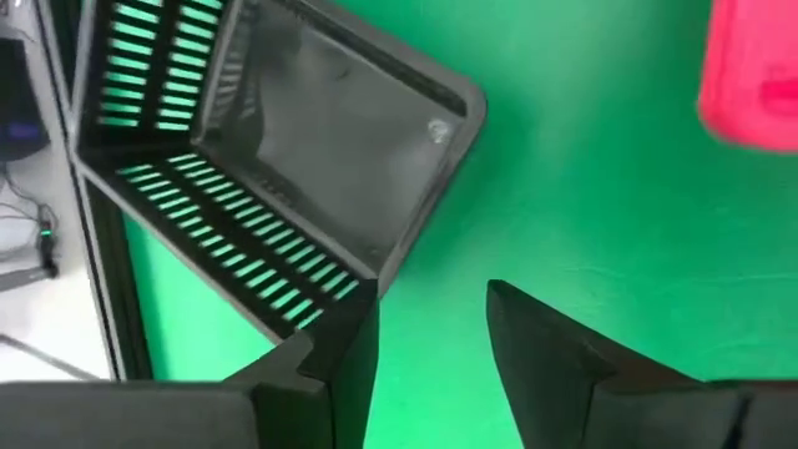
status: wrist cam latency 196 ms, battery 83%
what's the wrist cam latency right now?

196 ms

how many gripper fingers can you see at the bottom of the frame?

Two gripper fingers are visible, one on each side.

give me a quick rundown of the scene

A black slotted plastic basket sits on a green surface at the upper left, with part of a pinkish-red object at the top right. Two dark gripper fingers come in from the bottom edge. Past the dark edge on the left there's a pale area with some cables and a dark object.

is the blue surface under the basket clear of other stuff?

The surface under the basket is green, not blue, and there's also a red or pink object on it at the top right.

Which direction along each gripper axis, and how far, to get the fingertips on the loose black basket at pixel x=274, y=162 in mm?

72 mm to the left, 19 mm up and 96 mm forward

